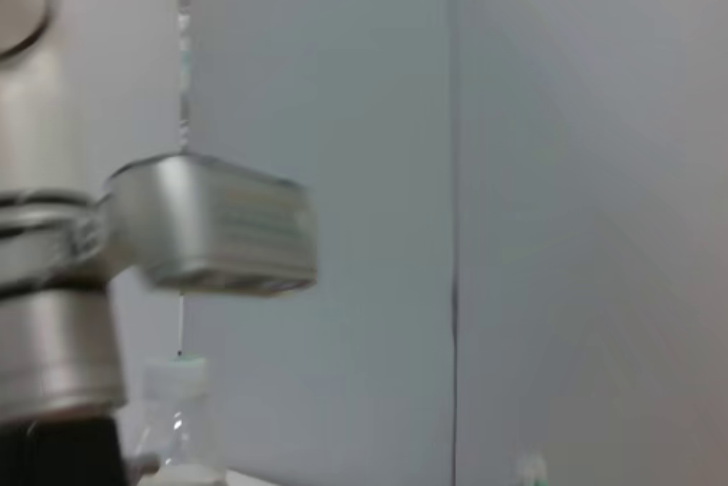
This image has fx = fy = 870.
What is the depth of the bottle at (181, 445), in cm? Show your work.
Real size: about 4.0 cm
Edge pixels: (136, 445), (216, 445)
Size in the image = 216 - 136 = 80 px
Distance = focal length * real size / size in the image = 870 * 4.0 / 80 = 43.5 cm
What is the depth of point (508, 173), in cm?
73.6
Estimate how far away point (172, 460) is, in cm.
44.3
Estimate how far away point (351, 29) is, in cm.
87.4
